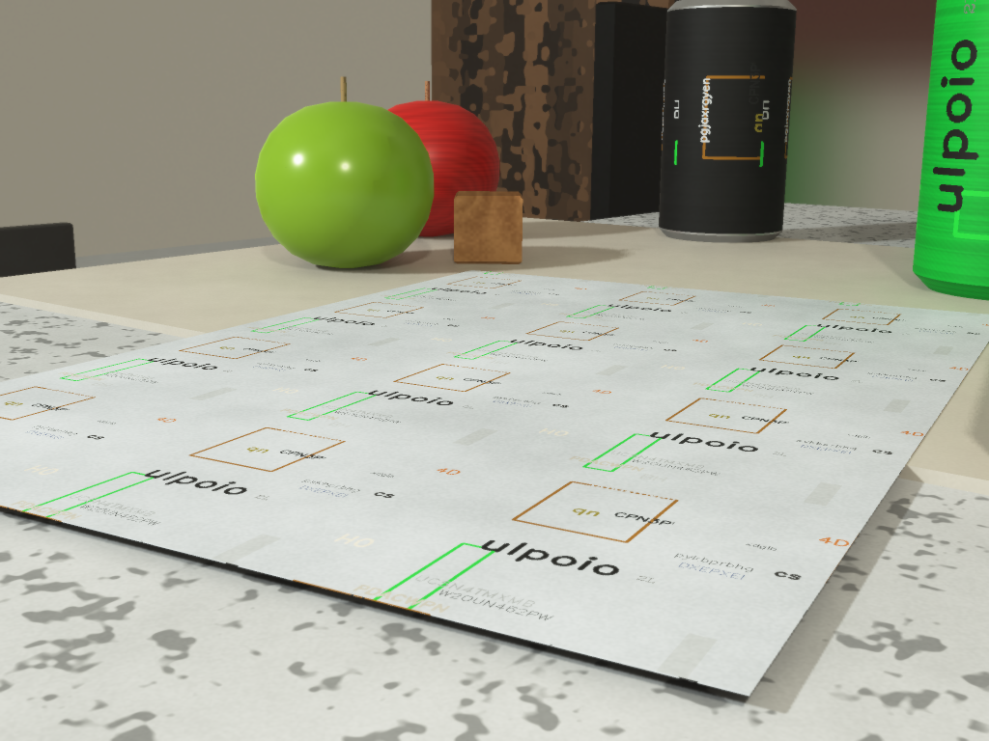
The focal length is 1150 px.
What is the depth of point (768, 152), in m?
0.587
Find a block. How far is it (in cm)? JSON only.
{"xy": [488, 228], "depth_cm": 50.6}
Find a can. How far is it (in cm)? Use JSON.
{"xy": [726, 120], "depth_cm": 58.0}
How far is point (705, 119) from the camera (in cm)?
58.3
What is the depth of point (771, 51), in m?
0.575
